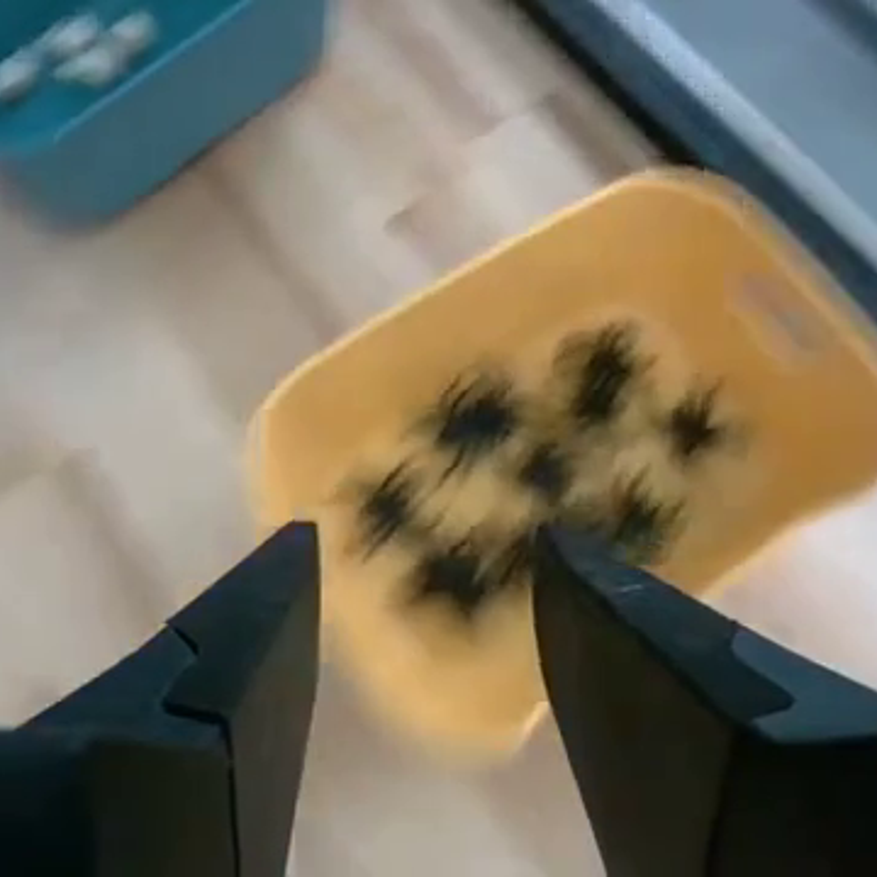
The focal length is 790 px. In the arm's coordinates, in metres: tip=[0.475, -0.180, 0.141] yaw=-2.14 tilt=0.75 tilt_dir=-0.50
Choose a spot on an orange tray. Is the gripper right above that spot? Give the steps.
Orange tray: at (785, 330)
Spot straight below the gripper: (434, 668)
Offset right in the picture ≈ 0.100 m
Offset up in the picture ≈ 0.087 m
Picture right, in the arm's axes = (cos(yaw), sin(yaw)) = (cos(-2.14), sin(-2.14)) = (-0.539, -0.842)
Picture up, in the arm's axes = (-sin(yaw), cos(yaw)) = (0.842, -0.539)
Move = offset right * picture right + offset up * picture up = 0.100 * (-0.539, -0.842) + 0.087 * (0.842, -0.539) = (0.019, -0.131) m
New position = tip + move = (0.475, -0.180) + (0.019, -0.131) = (0.494, -0.311) m
Distance to move = sqrt(0.019^2 + (-0.131)^2) = 0.132 m
Lined up (within 0.02 m)? 0.132 >= 0.02, so no
